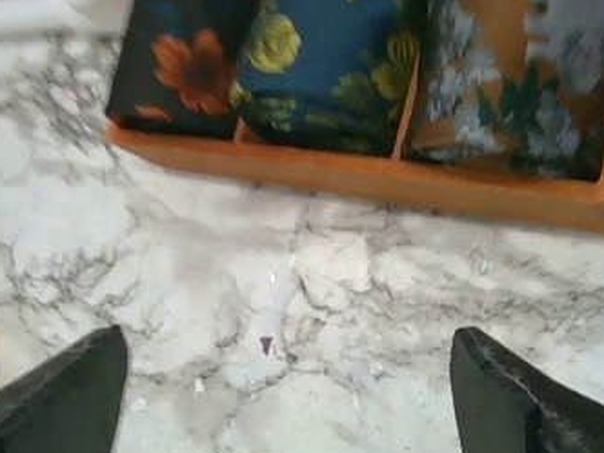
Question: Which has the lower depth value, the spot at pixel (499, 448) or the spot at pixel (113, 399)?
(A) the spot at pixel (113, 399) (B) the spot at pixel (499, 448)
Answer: (B)

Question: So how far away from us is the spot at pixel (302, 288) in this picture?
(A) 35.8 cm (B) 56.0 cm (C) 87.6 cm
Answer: (A)

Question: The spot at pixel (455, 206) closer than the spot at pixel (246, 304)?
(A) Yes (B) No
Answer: (A)

